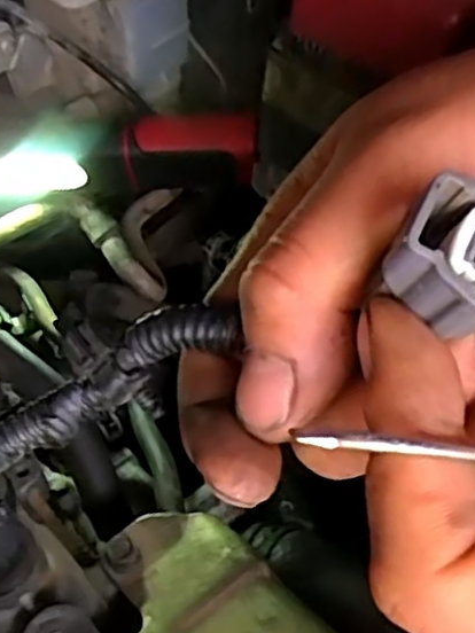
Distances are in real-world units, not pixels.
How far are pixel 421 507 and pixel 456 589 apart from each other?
13 mm

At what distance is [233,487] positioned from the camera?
0.150 m

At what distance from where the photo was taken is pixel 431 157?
146 millimetres

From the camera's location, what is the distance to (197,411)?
6.56 inches

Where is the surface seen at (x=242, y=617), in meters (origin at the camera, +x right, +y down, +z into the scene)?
(0.002, 0.097, 0.244)

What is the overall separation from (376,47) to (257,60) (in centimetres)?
17.4

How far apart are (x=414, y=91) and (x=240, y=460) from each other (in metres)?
0.080

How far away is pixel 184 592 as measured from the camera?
25.6cm

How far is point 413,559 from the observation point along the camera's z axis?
11.9cm

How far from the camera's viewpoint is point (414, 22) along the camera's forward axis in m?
0.228

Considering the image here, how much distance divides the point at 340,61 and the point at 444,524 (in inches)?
6.57

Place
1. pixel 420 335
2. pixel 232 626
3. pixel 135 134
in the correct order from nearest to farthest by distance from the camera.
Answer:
pixel 420 335 < pixel 232 626 < pixel 135 134

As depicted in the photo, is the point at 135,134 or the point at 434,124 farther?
the point at 135,134

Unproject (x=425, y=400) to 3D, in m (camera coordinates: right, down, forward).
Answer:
(0.029, 0.014, 0.127)

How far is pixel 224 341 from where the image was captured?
175 mm

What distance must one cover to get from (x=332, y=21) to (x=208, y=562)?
6.99 inches

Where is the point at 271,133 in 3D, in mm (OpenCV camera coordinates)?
(11, -65, 288)

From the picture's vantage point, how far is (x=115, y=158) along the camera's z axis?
0.375 m

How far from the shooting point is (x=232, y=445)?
155mm

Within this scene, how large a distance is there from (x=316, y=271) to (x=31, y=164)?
270 mm

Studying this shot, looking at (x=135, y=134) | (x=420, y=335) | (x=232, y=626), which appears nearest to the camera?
(x=420, y=335)

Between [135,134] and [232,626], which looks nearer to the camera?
[232,626]
